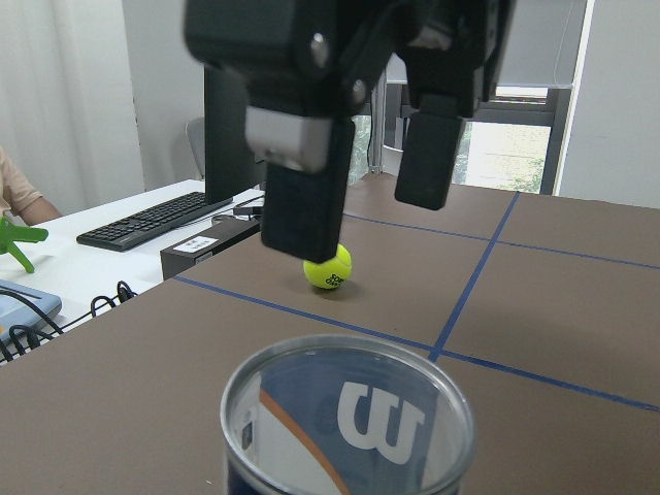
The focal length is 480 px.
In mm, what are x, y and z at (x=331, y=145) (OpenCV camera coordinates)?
(0, -29, 136)

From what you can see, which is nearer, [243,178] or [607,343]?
[607,343]

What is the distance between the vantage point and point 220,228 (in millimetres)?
1020

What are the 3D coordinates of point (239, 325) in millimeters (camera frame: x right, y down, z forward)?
(-111, 94, 591)

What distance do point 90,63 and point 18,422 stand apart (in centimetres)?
205.6

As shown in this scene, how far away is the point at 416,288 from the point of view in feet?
2.280

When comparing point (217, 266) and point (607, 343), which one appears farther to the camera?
point (217, 266)

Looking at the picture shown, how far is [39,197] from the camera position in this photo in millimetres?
1606

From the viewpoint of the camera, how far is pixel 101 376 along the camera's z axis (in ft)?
1.614

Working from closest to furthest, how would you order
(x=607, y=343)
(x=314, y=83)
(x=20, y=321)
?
(x=314, y=83) < (x=607, y=343) < (x=20, y=321)

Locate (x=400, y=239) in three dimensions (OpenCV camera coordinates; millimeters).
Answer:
(130, -18, 878)

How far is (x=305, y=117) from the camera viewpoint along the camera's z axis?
0.404ft

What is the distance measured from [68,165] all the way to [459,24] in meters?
2.518

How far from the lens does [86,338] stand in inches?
21.98

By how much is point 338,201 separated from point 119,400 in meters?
0.407

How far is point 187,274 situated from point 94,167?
72.26 inches

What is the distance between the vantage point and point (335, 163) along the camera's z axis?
13.9cm

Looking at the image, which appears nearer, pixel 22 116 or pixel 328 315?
pixel 328 315

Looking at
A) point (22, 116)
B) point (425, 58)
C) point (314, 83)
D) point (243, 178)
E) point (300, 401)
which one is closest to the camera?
point (314, 83)

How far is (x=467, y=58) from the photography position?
0.593 ft

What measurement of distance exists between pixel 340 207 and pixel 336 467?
82 millimetres

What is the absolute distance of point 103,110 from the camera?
7.022 feet

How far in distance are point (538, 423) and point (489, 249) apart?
442mm
